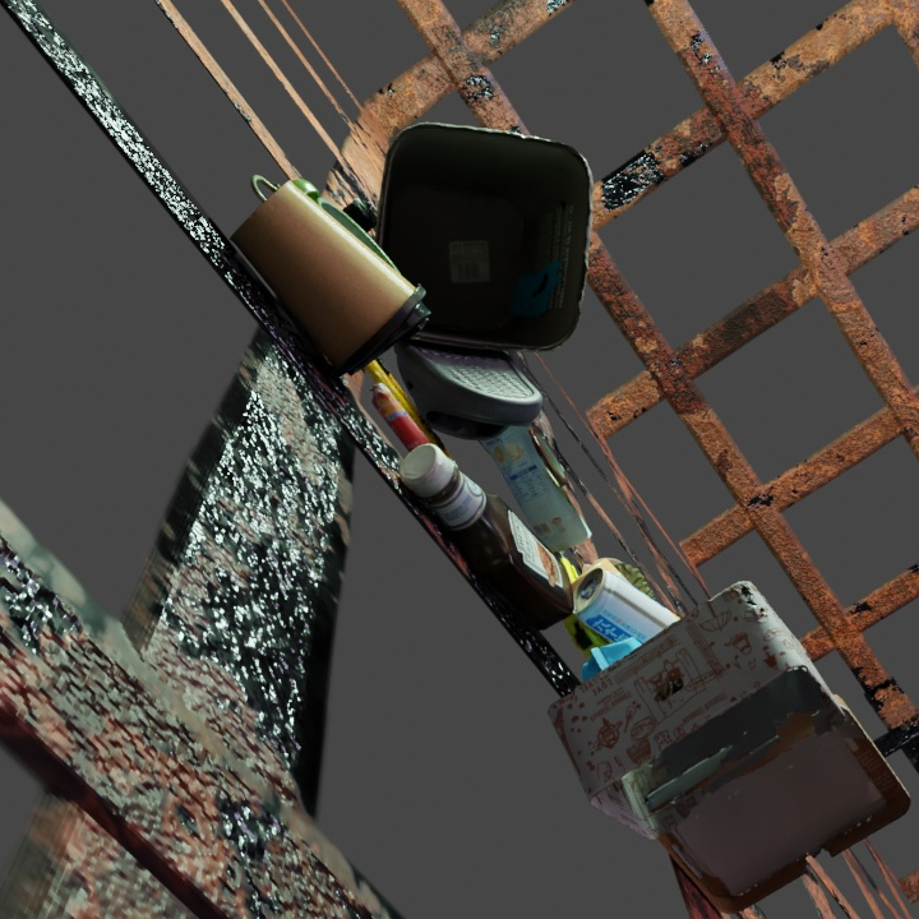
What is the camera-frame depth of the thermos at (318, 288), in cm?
85.5
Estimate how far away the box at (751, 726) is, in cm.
86.4
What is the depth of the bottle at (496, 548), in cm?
91.4
